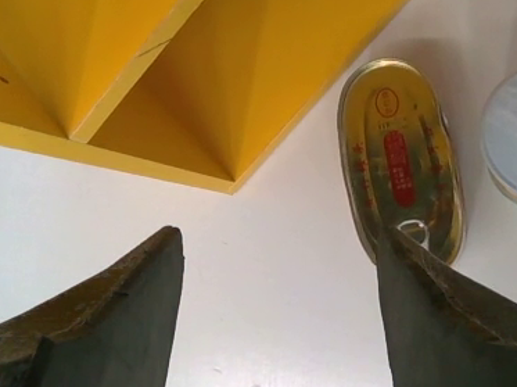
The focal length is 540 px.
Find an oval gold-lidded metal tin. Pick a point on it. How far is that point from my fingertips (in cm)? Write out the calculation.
Where the fingertips would meet: pixel (277, 237), depth ≈ 14.9 cm
Oval gold-lidded metal tin: pixel (398, 158), depth ≈ 35.3 cm
Forward = object depth - fingertip depth = 35.3 - 14.9 = 20.4 cm
Right of the fingertips ≈ 7.6 cm
Down from the fingertips ≈ -2.8 cm
Distance = √(forward² + right² + down²) = √(20.4² + 7.6² + (-2.8)²) = 21.9 cm
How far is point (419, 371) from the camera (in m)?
0.104
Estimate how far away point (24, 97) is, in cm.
26.3
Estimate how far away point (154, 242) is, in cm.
12.9
